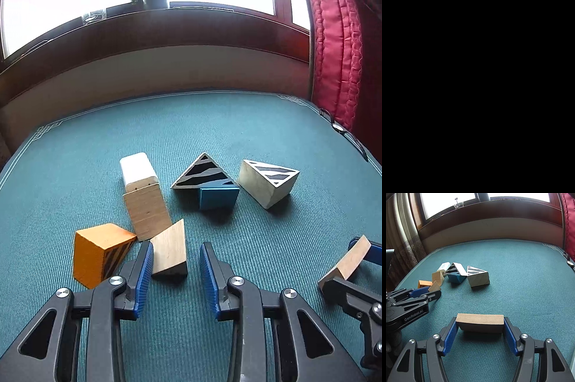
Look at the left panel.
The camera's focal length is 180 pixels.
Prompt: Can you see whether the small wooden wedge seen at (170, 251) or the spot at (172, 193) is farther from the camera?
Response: spot at (172, 193)

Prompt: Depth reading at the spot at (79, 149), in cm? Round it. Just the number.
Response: 23

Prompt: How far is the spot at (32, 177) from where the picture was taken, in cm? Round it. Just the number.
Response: 19

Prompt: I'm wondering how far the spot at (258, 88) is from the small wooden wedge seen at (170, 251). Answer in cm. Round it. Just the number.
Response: 51

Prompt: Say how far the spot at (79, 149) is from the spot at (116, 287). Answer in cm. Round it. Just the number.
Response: 23

